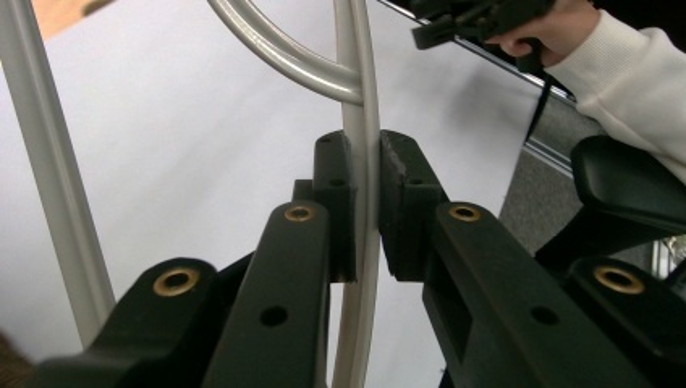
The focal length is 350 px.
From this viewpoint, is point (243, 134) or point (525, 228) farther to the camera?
point (525, 228)

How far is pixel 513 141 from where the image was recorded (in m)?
0.440

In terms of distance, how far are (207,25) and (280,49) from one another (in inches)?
15.02

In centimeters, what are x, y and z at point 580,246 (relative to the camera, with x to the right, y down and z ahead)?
(31.6, 7.0, 46.5)

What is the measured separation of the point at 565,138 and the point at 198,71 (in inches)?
58.06

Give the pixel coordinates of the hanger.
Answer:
[361,162]

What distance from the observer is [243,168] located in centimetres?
34.1

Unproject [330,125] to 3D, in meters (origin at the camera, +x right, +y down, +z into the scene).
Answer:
(-0.014, -0.076, 0.389)

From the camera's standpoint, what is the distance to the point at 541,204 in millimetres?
1225

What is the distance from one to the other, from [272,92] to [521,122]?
321 mm

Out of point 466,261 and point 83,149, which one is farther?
point 83,149

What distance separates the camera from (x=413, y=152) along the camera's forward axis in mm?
100

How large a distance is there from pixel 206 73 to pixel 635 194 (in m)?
0.453

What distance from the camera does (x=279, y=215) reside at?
0.078 metres

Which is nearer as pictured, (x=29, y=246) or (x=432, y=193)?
(x=432, y=193)

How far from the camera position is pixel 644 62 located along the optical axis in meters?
0.315

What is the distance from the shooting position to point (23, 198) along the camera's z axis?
0.938ft

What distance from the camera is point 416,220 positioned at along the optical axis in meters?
0.087
